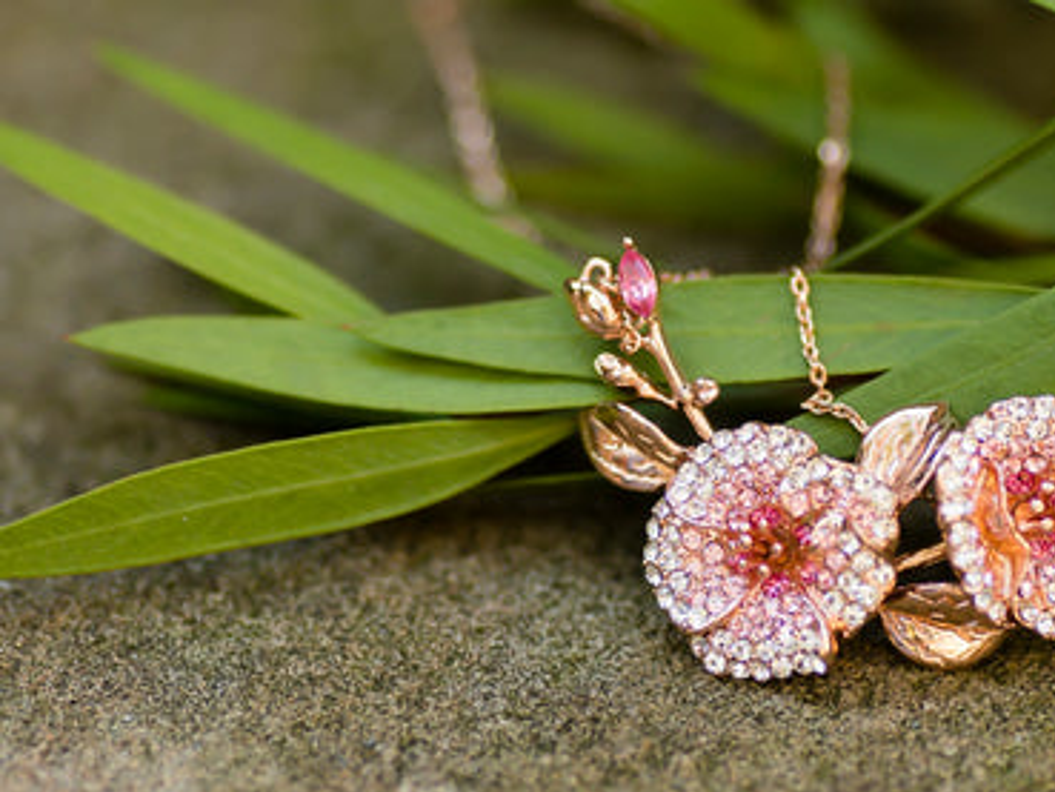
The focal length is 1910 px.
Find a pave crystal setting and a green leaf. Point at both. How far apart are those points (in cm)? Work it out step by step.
Pave crystal setting: at (770, 553), depth ≈ 15.0 cm
Green leaf: at (719, 327), depth ≈ 15.4 cm
Difference in the image plane ≈ 1.8 cm
Depth difference = 15.4 − 15.0 = 0.4 cm
Total distance = √(difference in the image plane² + depth difference²) = √(1.8² + 0.4²) = 1.8 cm
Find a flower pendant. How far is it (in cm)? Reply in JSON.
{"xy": [839, 518], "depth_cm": 14.5}
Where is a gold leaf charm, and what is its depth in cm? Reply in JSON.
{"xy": [939, 627], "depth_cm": 14.6}
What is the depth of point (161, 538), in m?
0.148
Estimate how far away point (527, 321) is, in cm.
15.4
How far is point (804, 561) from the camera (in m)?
0.148
